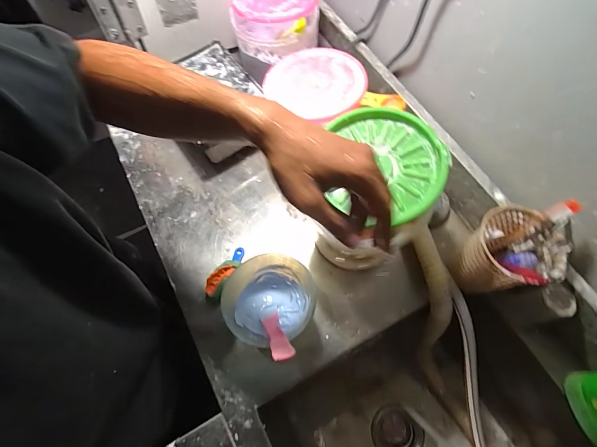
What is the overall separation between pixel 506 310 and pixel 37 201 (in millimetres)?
606

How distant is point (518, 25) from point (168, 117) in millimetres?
414

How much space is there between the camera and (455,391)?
71.3 cm

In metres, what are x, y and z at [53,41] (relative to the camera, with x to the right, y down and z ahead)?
(-0.217, -0.161, 0.289)

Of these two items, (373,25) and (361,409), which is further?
(361,409)

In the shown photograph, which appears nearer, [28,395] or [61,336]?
[28,395]

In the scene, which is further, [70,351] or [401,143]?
[401,143]

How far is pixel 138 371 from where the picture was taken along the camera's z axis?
0.394 meters

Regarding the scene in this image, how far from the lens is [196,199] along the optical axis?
60.9cm

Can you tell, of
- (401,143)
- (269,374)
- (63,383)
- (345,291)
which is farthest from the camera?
(345,291)

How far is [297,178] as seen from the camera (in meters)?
0.267

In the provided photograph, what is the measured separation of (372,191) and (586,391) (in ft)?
1.436

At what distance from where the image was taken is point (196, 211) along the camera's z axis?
60.2 centimetres

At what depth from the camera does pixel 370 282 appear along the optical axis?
0.541m

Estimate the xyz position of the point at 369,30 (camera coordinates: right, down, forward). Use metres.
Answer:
(0.130, -0.357, 0.602)

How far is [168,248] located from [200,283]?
89 mm

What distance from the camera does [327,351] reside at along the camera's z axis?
1.622 ft

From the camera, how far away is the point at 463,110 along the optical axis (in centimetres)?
50.4

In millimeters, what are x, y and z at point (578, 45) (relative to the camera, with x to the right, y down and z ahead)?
(304, -194, 353)

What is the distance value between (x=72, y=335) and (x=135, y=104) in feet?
0.718

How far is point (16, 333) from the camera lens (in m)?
0.226

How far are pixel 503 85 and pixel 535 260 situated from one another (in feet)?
0.769

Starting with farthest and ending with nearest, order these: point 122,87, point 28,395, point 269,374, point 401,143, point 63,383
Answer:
point 269,374
point 401,143
point 122,87
point 63,383
point 28,395
